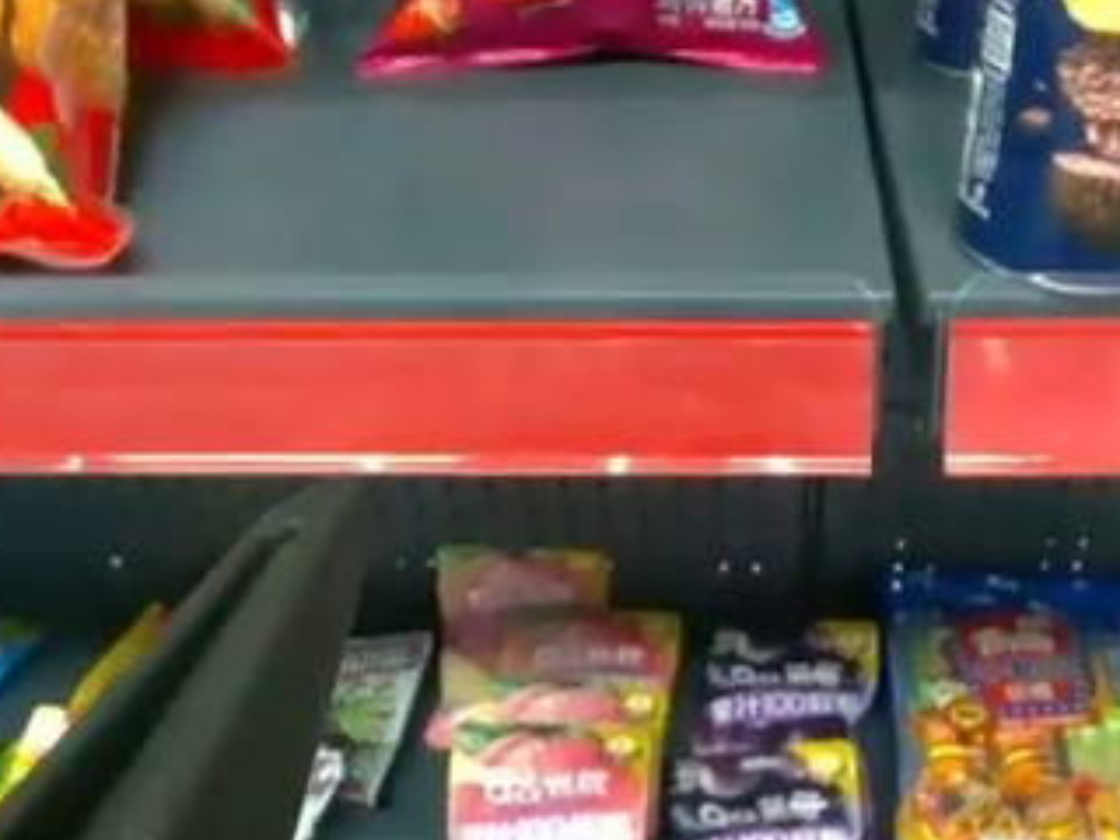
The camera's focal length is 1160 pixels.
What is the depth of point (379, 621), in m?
0.771
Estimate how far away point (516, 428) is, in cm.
30.3
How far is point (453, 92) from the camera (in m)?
0.406
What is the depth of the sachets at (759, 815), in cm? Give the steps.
True size ≈ 10.8 cm
Endpoints: (666, 815), (862, 815)
Apparent size = 862 - 666 = 196 px
Depth = focal length * true size / apparent size = 1160 * 10.8 / 196 = 63.9 cm
